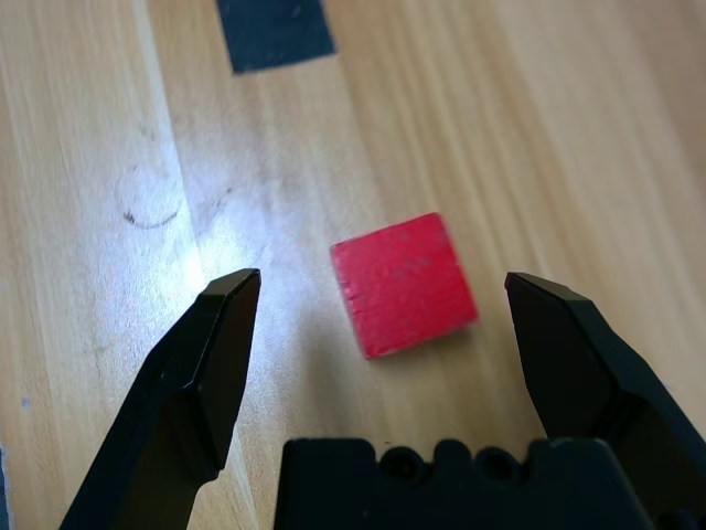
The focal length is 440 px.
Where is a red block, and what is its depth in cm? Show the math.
Location: (405, 289)
Endpoints: (384, 229), (422, 340)
Apparent size = sqrt((422 - 384)**2 + (340 - 229)**2) = 117 px
Real size ~ 4.0 cm
Distance = focal length * real size / apparent size = 440 * 4.0 / 117 = 15.0 cm
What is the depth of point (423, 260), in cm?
14.9
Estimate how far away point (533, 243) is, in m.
0.18
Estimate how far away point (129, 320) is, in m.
0.17
